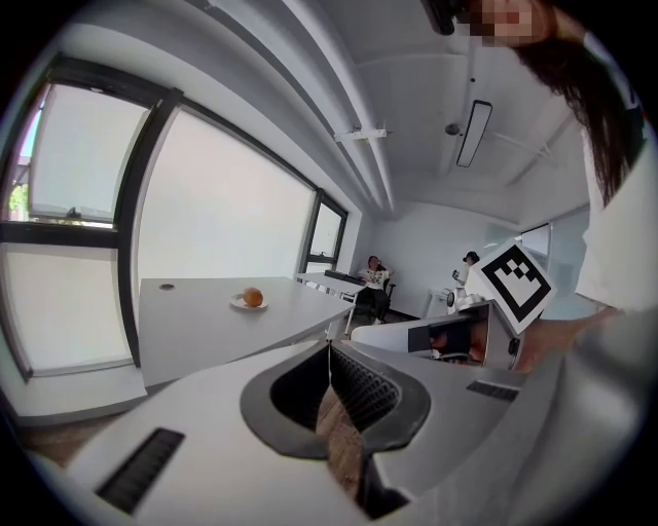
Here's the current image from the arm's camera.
- Work out whether the surface at 285,343 or the surface at 432,175 is the more distant one.
- the surface at 432,175
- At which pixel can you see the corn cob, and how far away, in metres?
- This photo doesn't show any corn cob.
- How far back from the lens is the seated person @ 372,275?
- approximately 2.61 metres
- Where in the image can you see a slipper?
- I don't see a slipper.
